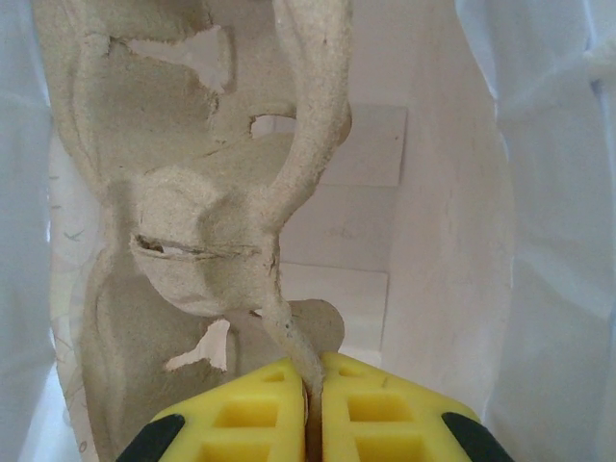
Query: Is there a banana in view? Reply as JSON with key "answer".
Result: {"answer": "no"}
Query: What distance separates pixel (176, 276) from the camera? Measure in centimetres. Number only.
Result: 9.1
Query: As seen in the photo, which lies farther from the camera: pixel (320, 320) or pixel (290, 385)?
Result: pixel (320, 320)
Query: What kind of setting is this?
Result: Inside a white-lined bin or container
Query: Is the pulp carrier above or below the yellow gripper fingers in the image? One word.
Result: Above
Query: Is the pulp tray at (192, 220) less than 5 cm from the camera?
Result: no
